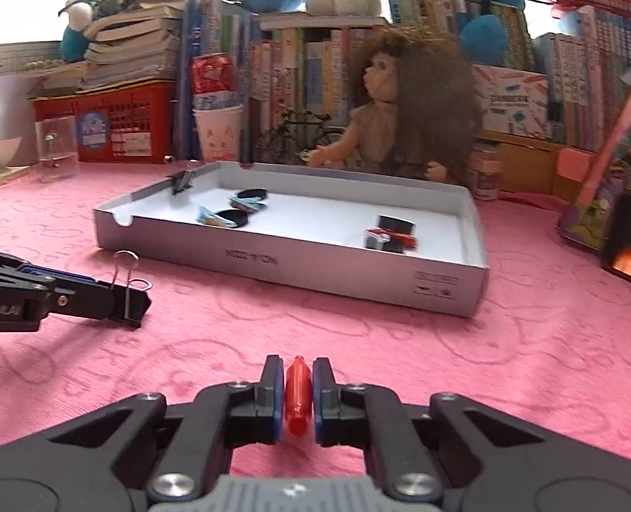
For the spot at (457, 450) versus the spot at (523, 389), the deeper object is the spot at (523, 389).
The distance from the spot at (567, 249) to the spot at (523, 389) is 25.7 cm.
In camera coordinates, the spot at (372, 185) has a depth of 46.5 cm.
Ranking the spot at (104, 153) and the spot at (384, 352) by depth, the farther comes out as the spot at (104, 153).
Of the spot at (567, 249) and the spot at (139, 149), the camera is closer to the spot at (567, 249).
